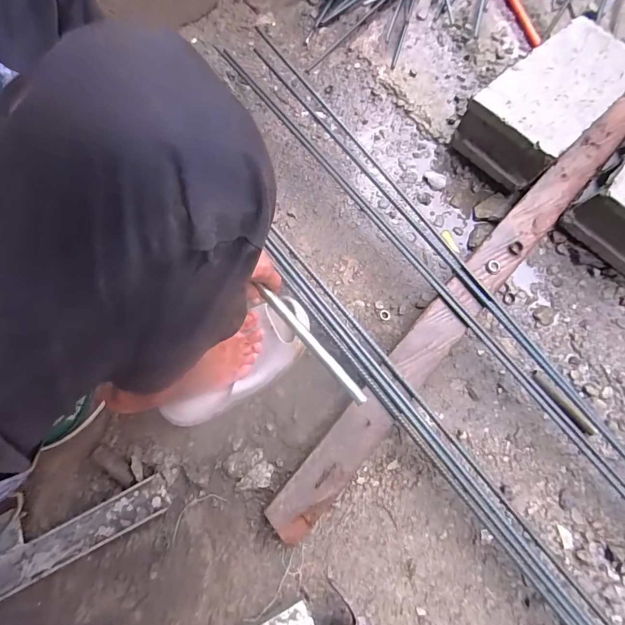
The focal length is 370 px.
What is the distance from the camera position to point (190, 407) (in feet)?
1.975

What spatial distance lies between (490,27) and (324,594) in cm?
125.6

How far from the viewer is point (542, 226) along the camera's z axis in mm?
698

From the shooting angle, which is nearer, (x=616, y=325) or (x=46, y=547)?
(x=46, y=547)

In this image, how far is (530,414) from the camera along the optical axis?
0.681 meters

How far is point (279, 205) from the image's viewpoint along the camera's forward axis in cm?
76.8

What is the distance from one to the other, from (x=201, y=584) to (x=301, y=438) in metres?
0.251

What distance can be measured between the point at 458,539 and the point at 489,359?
30.4 centimetres

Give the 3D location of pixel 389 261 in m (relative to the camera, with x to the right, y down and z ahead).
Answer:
(0.157, -0.109, 0.751)

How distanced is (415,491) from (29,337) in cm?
62.3

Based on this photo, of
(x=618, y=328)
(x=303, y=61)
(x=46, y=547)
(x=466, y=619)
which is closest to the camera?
(x=46, y=547)

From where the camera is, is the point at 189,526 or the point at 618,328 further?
the point at 618,328

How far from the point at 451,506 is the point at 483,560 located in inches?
3.33

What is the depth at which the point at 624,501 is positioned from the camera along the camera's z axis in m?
0.646

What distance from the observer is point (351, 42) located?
0.878m

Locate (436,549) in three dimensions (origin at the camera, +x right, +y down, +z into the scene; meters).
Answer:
(0.199, 0.375, 0.627)

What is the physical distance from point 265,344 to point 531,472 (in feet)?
1.663

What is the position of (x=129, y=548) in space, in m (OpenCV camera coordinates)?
(-0.281, 0.357, 0.597)

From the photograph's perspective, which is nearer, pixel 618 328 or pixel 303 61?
pixel 618 328

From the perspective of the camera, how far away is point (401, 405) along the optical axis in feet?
2.012

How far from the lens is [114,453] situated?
0.620 metres

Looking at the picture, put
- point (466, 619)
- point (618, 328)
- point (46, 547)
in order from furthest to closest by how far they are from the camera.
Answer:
1. point (618, 328)
2. point (466, 619)
3. point (46, 547)

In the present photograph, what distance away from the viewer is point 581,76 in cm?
69.1
